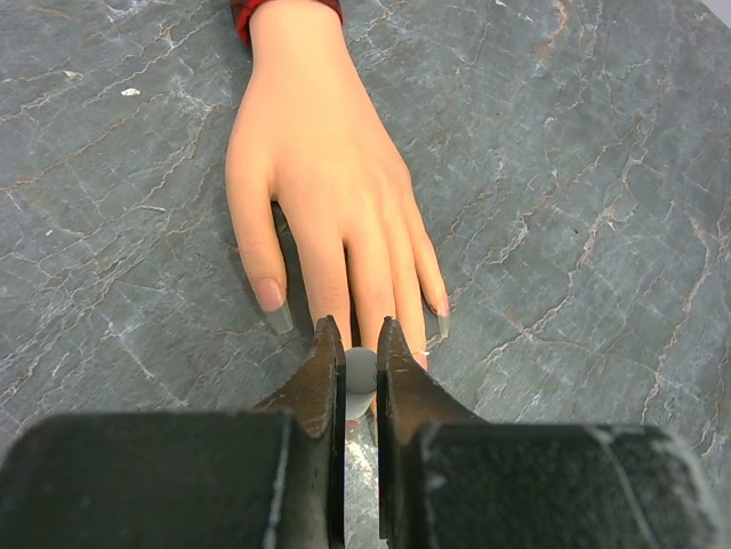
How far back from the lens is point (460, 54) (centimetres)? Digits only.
29.4
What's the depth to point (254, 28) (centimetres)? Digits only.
21.0
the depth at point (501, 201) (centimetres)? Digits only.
25.5
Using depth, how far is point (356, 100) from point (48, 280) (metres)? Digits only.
0.151
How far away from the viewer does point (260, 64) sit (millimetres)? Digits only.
203
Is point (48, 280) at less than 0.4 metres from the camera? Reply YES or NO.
YES.
